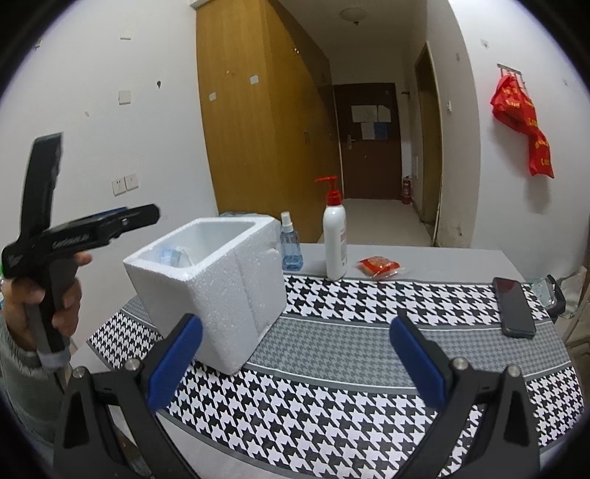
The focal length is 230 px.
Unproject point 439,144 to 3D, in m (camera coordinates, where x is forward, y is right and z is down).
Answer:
(2.037, 1.682, -1.238)

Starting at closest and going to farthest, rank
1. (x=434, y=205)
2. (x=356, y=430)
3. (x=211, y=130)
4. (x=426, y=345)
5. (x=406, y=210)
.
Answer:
(x=426, y=345), (x=356, y=430), (x=211, y=130), (x=434, y=205), (x=406, y=210)

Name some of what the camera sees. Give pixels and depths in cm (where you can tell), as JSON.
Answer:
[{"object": "red packet", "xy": [380, 266], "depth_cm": 43.0}, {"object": "spray bottle", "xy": [290, 247], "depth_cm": 49.2}, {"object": "red-capped pump bottle", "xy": [335, 236], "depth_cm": 40.7}, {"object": "houndstooth table cloth", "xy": [332, 416], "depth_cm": 20.2}, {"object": "box", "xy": [229, 287], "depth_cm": 24.3}, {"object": "black phone", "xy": [513, 306]}]

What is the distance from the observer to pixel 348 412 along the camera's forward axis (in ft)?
0.670

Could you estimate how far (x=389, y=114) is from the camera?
2972 millimetres

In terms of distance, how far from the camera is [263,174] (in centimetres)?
149.9

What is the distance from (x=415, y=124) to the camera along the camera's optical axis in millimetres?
2476

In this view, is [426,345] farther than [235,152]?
No

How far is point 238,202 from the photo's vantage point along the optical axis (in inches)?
65.90

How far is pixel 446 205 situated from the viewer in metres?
1.612

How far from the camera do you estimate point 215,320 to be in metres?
0.222

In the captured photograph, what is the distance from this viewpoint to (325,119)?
2.615 metres

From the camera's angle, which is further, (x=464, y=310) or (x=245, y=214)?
(x=245, y=214)

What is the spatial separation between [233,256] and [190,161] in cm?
148.9

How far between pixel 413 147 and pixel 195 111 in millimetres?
3045

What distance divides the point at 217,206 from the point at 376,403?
1.797 meters

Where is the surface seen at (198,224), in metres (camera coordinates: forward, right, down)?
(0.379, -0.175, -0.048)

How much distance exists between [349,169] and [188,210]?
118.30 inches
